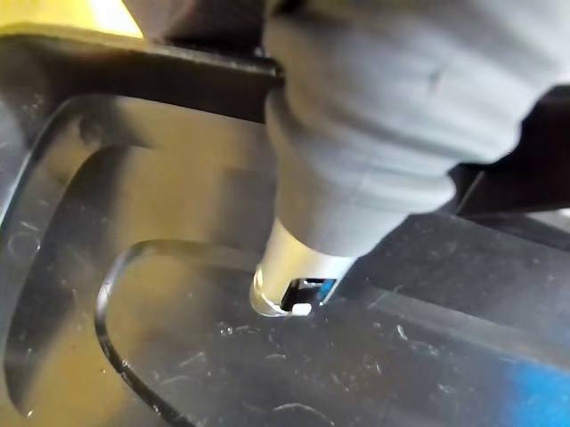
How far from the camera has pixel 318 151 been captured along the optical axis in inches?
3.10

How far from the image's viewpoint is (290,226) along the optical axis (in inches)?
4.11

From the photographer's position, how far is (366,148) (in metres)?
0.08

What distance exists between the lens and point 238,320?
6.73 inches

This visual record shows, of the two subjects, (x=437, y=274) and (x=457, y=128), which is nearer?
(x=457, y=128)

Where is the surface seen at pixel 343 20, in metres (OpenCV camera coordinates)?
(0.016, -0.065, 0.089)

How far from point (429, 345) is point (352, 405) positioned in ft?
0.18

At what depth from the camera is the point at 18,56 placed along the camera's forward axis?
0.17 meters

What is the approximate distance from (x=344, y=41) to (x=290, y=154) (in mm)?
43

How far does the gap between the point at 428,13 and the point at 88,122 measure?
0.741 feet

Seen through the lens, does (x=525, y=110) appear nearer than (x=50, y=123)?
Yes

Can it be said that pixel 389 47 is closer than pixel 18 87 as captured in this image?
Yes

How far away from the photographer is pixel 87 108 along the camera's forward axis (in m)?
0.20

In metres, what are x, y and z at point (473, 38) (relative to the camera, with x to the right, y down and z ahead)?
(0.057, -0.058, 0.086)

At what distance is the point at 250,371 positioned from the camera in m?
0.16

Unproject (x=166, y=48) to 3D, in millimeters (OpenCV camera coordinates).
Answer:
(-71, -97, 152)

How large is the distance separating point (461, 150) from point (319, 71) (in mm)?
49

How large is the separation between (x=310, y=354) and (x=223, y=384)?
0.188ft

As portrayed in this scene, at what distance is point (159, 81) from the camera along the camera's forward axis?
0.571 ft

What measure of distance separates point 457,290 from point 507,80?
0.11 m

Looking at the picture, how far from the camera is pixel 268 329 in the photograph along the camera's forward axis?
16.6cm
